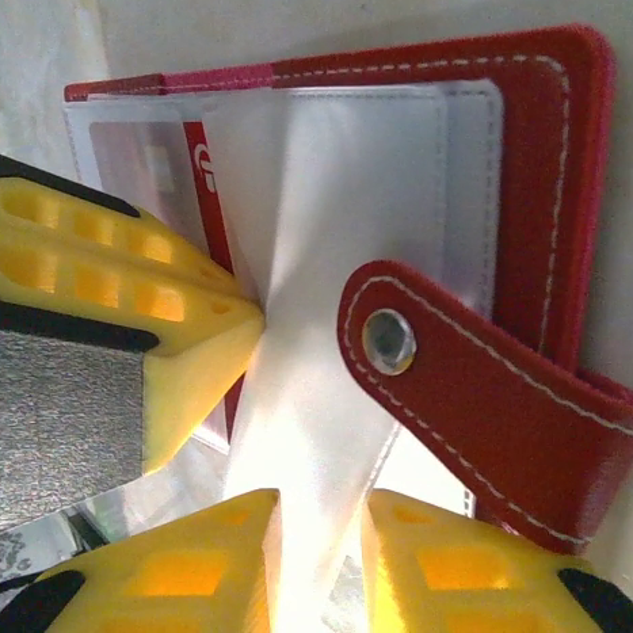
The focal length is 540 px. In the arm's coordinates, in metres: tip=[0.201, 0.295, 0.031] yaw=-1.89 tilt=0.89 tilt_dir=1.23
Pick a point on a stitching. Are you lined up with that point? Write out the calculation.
Stitching: at (491, 351)
Going straight down, the gripper lands at: (394, 469)
Offset right in the image ≈ 0.022 m
Offset up in the image ≈ 0.039 m
Image right, in the arm's axes = (cos(yaw), sin(yaw)) = (cos(-1.89), sin(-1.89)) = (-0.314, -0.949)
Image up, in the arm's axes = (-sin(yaw), cos(yaw)) = (0.949, -0.314)
Move = offset right * image right + offset up * image up = 0.022 * (-0.314, -0.949) + 0.039 * (0.949, -0.314) = (0.030, -0.033) m
Target = tip + move = (0.201, 0.295) + (0.030, -0.033) = (0.231, 0.262) m
Length of the move = sqrt(0.030^2 + (-0.033)^2) = 0.045 m
Lined up (within 0.02 m)? 0.045 >= 0.02, so no
